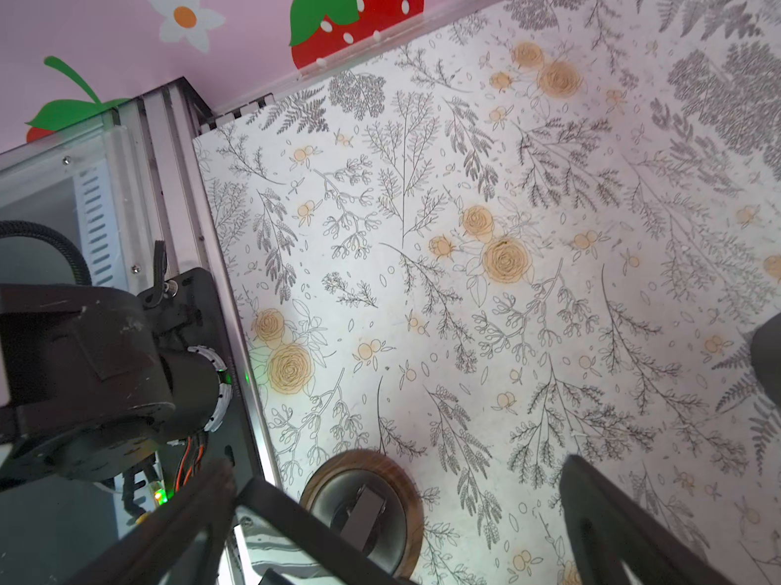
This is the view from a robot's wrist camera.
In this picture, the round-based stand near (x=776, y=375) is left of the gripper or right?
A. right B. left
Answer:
A.
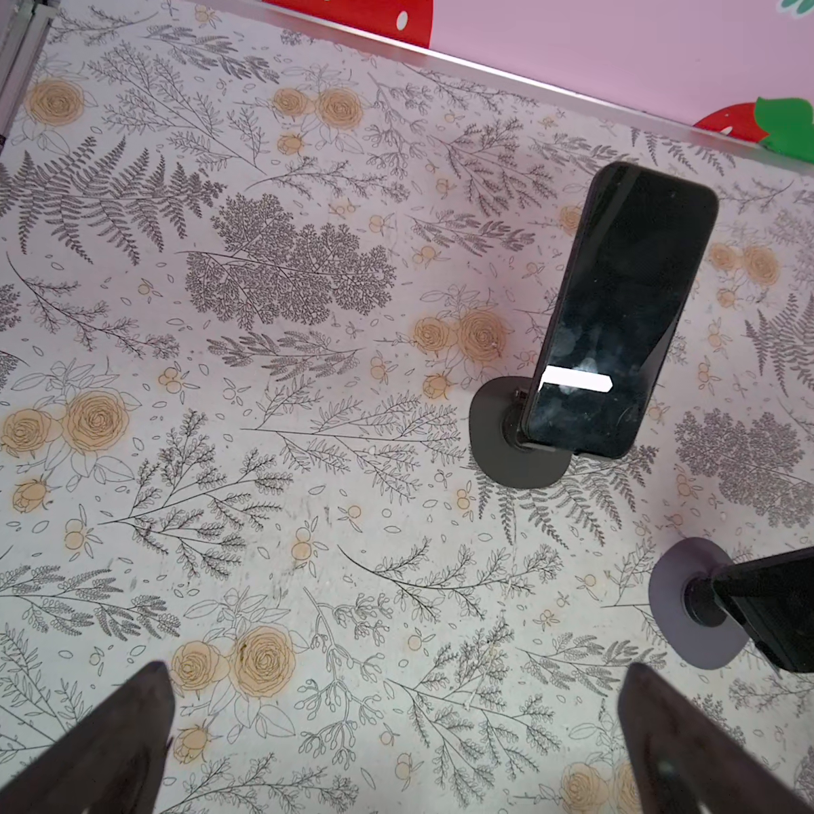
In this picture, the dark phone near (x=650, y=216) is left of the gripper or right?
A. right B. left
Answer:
A.
